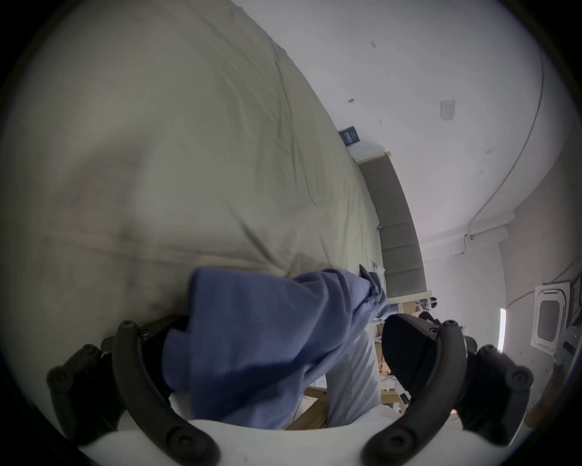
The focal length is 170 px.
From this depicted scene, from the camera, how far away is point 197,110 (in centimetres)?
9.9

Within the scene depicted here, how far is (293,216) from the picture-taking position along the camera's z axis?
194 mm

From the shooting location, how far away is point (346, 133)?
1146 mm

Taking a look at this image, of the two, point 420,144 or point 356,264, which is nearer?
point 356,264

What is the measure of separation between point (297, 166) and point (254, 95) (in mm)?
120

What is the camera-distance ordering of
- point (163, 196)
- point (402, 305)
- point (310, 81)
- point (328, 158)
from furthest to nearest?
point (402, 305), point (310, 81), point (328, 158), point (163, 196)

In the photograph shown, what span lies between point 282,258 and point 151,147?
0.449 ft

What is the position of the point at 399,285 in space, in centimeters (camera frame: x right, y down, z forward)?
(69.1, 32.9, 93.0)

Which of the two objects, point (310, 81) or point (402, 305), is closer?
point (310, 81)

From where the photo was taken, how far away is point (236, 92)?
14.5 cm

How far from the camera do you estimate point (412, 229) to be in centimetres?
98.8

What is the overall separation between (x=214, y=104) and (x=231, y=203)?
3.75 inches

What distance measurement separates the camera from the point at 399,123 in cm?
99.3

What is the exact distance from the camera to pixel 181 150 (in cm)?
8.7

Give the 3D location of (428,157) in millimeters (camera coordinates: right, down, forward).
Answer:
(1385, -774, 1265)

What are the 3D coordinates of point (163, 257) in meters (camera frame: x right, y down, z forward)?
(-0.066, 0.012, 0.072)

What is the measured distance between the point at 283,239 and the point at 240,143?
9.9 cm

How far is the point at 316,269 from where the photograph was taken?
21.4 cm

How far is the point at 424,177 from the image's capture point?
154.6cm

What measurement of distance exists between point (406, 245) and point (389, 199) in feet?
1.202

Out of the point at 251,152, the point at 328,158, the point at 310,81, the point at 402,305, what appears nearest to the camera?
the point at 251,152

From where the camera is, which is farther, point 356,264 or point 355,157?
point 355,157

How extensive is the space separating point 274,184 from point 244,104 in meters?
0.101
